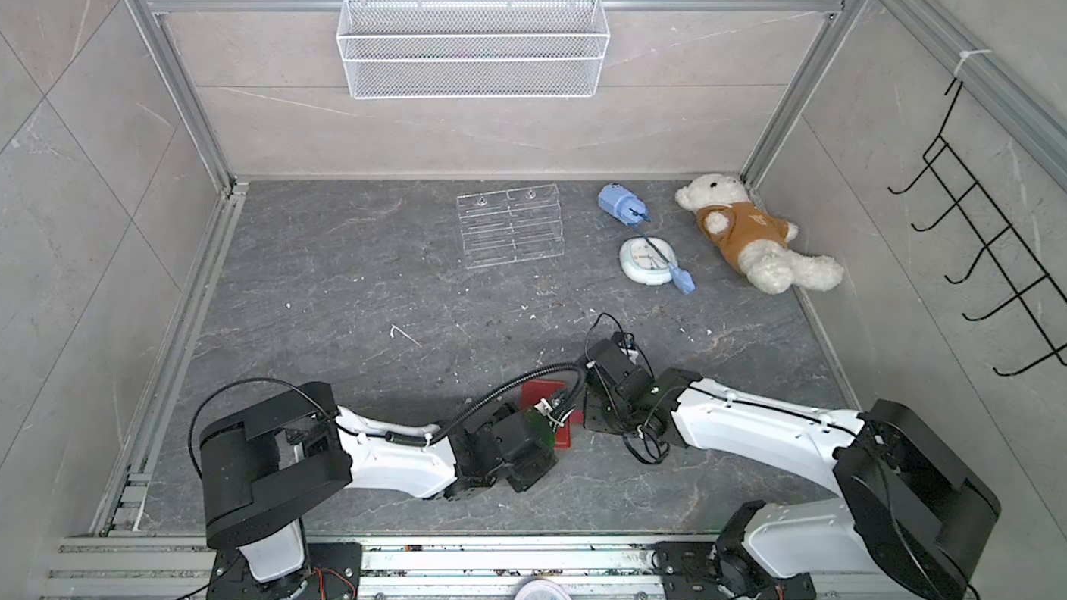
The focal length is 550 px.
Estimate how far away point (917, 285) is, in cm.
84.1
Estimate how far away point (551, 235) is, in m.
1.12
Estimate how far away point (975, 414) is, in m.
0.73
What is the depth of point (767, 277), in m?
0.93
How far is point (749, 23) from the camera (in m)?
0.99
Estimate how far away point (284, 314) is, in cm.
101.5
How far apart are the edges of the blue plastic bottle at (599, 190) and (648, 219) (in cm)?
11.6
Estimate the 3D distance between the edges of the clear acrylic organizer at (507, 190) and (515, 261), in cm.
14.2
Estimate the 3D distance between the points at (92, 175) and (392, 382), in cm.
56.8
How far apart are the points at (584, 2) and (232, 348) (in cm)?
85.2
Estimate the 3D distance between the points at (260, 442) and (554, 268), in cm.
70.3
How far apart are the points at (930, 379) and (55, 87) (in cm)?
131.3
